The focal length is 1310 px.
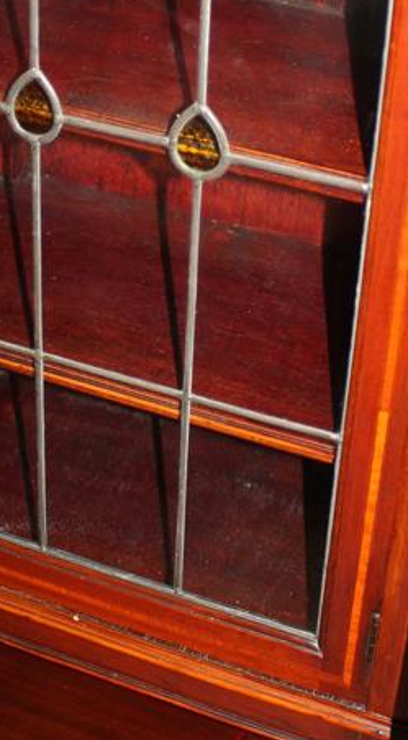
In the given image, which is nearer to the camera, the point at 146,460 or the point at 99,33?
the point at 99,33

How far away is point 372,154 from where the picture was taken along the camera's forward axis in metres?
0.84

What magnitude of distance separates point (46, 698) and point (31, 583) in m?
0.45

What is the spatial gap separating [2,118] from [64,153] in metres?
0.06

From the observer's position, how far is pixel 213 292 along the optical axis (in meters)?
1.07

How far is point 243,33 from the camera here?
898 millimetres

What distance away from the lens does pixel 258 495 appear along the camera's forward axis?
1195mm

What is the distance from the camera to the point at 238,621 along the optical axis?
3.58 feet

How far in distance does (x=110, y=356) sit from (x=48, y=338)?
54 mm

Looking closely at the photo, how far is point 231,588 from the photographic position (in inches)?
43.7

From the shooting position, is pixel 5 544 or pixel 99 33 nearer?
pixel 99 33

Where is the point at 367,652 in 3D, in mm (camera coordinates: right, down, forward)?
(124, 213, 1048)

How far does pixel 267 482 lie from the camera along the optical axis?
1.21 metres

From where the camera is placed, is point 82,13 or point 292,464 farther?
point 292,464

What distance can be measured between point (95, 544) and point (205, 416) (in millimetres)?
183

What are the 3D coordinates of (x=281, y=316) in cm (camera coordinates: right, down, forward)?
(6, -4, 108)

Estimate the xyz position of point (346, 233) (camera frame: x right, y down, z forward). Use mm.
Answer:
(103, -99, 949)

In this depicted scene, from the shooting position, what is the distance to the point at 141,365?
41.7 inches

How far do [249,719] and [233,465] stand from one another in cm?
22

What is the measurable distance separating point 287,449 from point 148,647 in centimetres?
25

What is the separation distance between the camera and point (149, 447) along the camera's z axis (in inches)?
50.2
